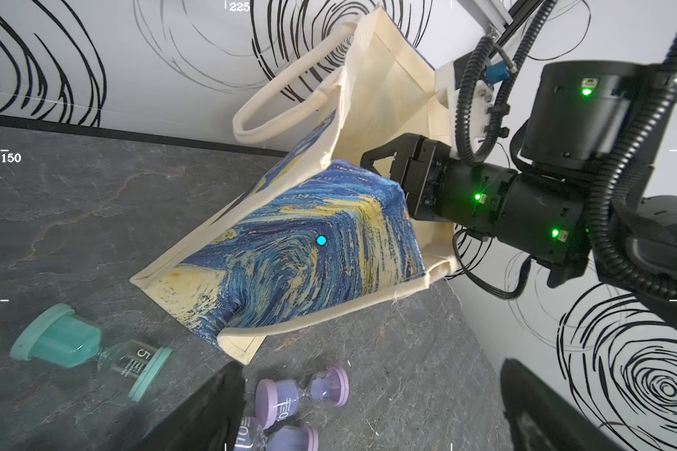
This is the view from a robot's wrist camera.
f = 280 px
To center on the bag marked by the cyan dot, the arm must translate left.
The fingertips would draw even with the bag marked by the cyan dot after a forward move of 15 cm.
